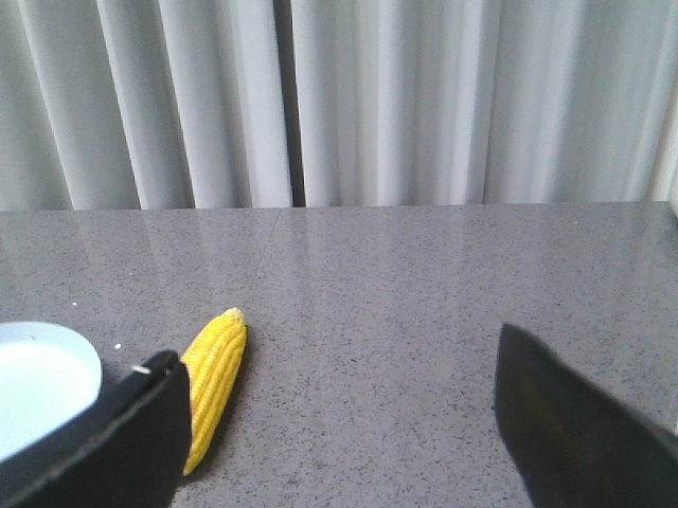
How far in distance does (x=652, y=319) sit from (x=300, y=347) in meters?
0.351

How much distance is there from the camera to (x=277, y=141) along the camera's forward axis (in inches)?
30.52

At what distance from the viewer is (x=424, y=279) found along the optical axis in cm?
60.7

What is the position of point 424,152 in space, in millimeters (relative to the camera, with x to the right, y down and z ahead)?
(134, -135, 791)

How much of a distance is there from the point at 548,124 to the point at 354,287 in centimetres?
38.9

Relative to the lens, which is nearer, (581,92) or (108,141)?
(581,92)

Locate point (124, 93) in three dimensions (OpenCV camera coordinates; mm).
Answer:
(-299, -210, 745)

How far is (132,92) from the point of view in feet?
2.463

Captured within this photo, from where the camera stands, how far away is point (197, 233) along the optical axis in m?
0.738

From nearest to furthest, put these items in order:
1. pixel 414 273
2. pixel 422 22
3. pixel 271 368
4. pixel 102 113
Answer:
pixel 271 368 → pixel 414 273 → pixel 422 22 → pixel 102 113

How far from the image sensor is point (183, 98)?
752 millimetres

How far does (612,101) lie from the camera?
734 millimetres

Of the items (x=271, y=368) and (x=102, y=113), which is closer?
(x=271, y=368)

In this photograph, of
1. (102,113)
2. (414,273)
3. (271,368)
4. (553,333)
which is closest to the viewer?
(271,368)

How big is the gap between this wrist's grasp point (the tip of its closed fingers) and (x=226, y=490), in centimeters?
29.7

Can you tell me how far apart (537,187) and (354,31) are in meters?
0.358

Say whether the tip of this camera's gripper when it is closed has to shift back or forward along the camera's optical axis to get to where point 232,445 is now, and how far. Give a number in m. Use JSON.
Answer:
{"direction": "forward", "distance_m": 0.284}

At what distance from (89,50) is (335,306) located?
1.708ft

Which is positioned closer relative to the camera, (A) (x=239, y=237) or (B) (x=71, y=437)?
(B) (x=71, y=437)

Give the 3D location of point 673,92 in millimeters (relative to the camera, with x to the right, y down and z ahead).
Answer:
(457, -202, 712)

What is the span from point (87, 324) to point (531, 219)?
1.915ft

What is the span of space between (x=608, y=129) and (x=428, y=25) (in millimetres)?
299

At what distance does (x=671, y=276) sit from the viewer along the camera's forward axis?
595mm

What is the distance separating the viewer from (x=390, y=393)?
44.5 centimetres

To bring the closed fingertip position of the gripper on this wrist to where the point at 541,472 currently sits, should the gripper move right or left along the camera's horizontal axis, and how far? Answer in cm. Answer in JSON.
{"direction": "right", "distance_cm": 3.5}

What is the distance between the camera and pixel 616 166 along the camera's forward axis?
77.3cm

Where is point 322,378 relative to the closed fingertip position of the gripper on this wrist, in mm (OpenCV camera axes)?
(-15, 90, 348)
